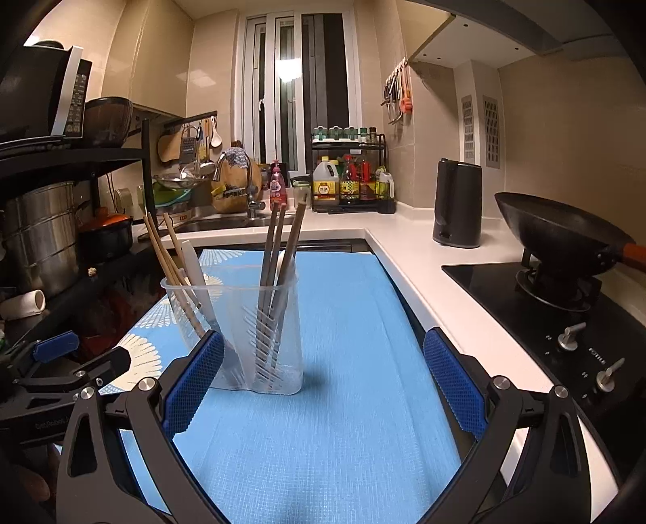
Operator: Depth reading at the spot at [231, 388]?
Robot: 11.0 inches
Operator: Of the spot at [451, 396] and the spot at [283, 452], which lies nearer to the camera?
Robot: the spot at [451, 396]
Operator: Would the spot at [352, 182] be more than 110 inches from the camera in this shot? Reply YES or NO.
Robot: NO
Operator: closest to cam between the spot at [315, 201] and the spot at [364, 413]?
Robot: the spot at [364, 413]
Operator: Please verify whether the lens is less than 23 inches from the spot at [247, 78]. Reply YES or NO.
Robot: NO
